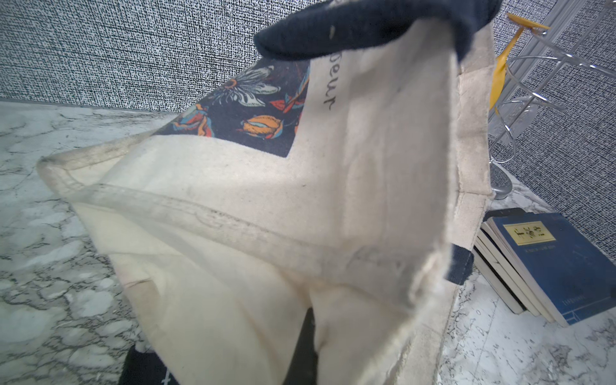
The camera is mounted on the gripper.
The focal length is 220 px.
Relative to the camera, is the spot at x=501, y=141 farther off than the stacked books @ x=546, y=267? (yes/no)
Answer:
yes
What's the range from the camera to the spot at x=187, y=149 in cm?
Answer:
about 11.6 cm
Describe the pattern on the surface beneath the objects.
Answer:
It has a white and grey marble pattern with dark, irregular veins.
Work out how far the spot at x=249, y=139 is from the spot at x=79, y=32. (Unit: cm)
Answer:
about 45.3 cm
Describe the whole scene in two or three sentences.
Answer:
A cream canvas bag with a floral patch is held up close to the camera, above a marble-patterned surface. To the right are some books with a blue cover on top, and behind them a metal wire rack with something yellow hanging on it. Speckled grey panels form the background.
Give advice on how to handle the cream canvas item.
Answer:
Grip a fold or edge of the fabric firmly and lift it slowly, since it is soft and changes shape easily.
